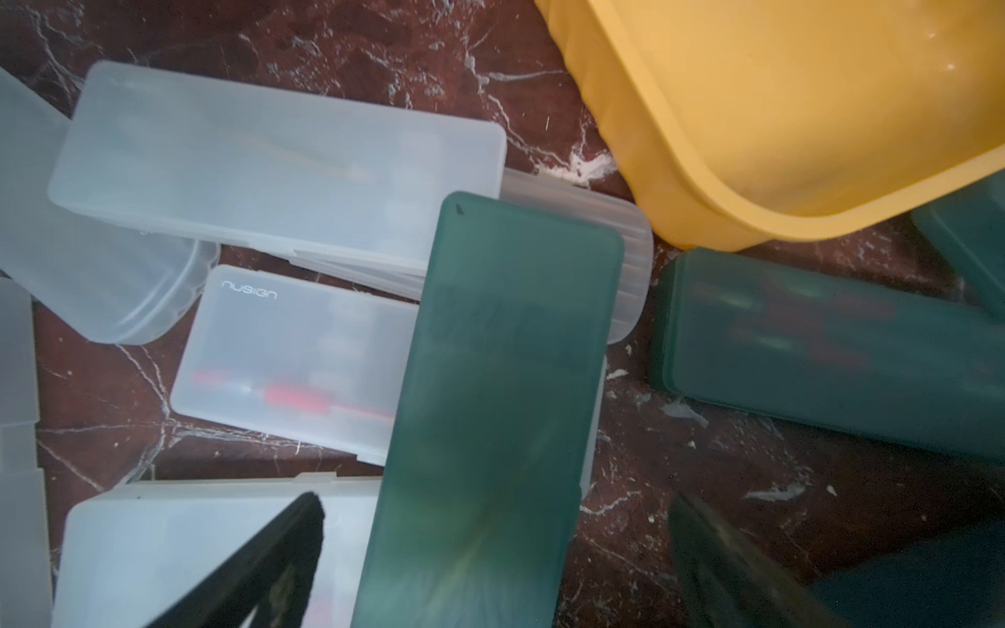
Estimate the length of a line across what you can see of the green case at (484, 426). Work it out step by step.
True size ≈ 6.8 cm
Edges: (398, 408), (584, 448)
Apparent size = sqrt((584 - 398)^2 + (448 - 408)^2) = 190 px
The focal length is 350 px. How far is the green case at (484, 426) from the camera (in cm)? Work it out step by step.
Distance from the camera = focal length * true size / apparent size = 350 * 6.8 / 190 = 12.5 cm
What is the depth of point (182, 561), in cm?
15.2
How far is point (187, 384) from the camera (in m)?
0.162
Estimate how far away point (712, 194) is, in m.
0.132
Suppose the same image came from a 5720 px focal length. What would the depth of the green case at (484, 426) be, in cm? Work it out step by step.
Distance from the camera = focal length * true size / apparent size = 5720 * 6.8 / 190 = 204.7 cm
